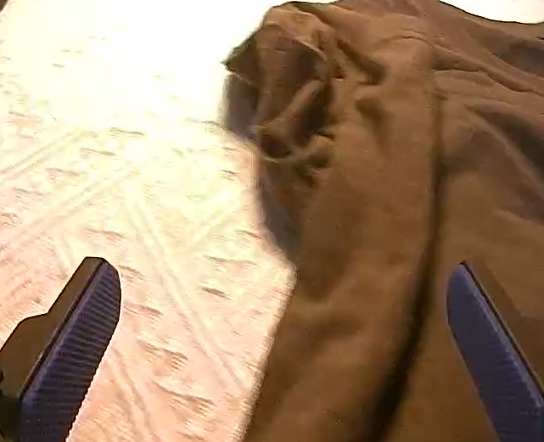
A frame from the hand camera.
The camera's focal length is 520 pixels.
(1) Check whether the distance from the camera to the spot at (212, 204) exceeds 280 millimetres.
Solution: No.
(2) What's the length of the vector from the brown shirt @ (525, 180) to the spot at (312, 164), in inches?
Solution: Roughly 4.0 inches.
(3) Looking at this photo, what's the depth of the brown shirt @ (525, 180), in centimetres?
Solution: Roughly 21.4 centimetres.
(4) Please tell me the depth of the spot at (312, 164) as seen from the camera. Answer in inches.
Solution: Roughly 7.5 inches.
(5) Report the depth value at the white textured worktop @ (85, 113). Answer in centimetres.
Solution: Roughly 22.1 centimetres.
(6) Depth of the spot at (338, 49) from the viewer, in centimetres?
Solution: Roughly 24.0 centimetres.
